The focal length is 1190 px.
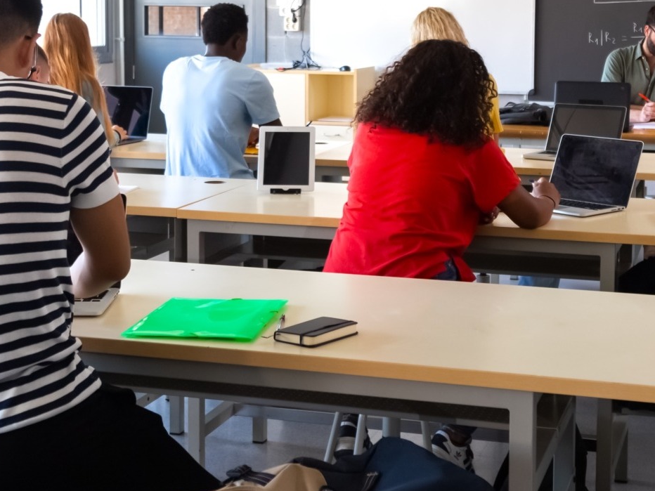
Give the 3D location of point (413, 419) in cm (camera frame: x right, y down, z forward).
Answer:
(16, 31, 213)

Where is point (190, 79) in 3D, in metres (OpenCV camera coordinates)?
(-0.49, -0.60, 4.33)

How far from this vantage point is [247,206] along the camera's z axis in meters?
3.56

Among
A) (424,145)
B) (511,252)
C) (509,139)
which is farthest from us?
(509,139)

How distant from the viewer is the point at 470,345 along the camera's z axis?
1.94m

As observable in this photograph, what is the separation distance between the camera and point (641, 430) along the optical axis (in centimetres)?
376

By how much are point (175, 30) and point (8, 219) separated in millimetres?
6592

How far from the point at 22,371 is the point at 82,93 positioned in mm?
2798

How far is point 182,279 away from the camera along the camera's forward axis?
2526mm

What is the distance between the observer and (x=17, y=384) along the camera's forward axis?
1.73m

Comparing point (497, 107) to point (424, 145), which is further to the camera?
point (497, 107)

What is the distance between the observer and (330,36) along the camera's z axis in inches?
297

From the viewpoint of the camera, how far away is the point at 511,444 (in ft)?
6.03

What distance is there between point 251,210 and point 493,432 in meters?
0.95

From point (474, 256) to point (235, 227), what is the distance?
70cm

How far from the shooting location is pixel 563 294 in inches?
92.4

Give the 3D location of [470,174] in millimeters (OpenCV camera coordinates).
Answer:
(348, -173, 2874)

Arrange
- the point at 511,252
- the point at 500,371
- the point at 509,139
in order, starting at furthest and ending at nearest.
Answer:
the point at 509,139 > the point at 511,252 > the point at 500,371

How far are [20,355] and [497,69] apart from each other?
580cm

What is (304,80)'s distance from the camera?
6.11m

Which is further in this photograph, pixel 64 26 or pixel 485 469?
pixel 64 26

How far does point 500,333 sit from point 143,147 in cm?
356

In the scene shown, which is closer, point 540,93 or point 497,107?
point 497,107
